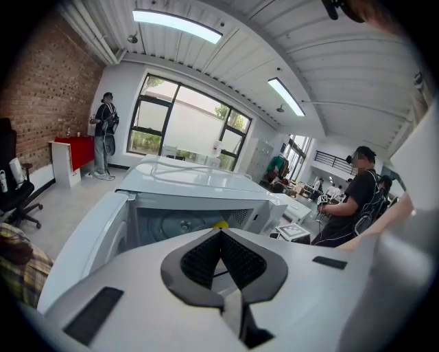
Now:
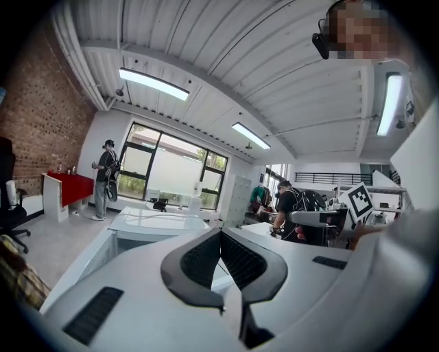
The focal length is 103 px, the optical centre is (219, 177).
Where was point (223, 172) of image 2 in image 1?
[244, 134]
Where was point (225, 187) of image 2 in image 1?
[244, 150]
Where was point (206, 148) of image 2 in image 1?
[230, 104]
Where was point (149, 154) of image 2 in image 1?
[166, 108]
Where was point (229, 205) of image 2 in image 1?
[246, 170]
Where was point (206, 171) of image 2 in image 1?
[226, 130]
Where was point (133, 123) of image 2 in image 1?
[147, 75]
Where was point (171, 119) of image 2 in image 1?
[191, 69]
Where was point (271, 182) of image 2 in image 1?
[291, 154]
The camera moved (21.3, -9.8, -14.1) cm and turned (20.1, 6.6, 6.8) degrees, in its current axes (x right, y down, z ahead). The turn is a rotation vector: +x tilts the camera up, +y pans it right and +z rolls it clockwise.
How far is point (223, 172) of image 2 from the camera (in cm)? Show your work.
In image 1: (244, 134)
Lens distortion: small
Without the rotation = (244, 134) rotated by (-20.1, -6.6, -6.8) degrees = (227, 171)
Shift in x = 227 - 223 = 4 px, too small to triangulate
Depth ≈ 420.5 cm
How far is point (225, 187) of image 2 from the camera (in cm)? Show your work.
In image 1: (244, 150)
Lens distortion: small
Without the rotation = (244, 150) rotated by (-20.1, -6.6, -6.8) degrees = (230, 185)
Shift in x = 230 - 225 = 5 px, too small to triangulate
Depth ≈ 389.9 cm
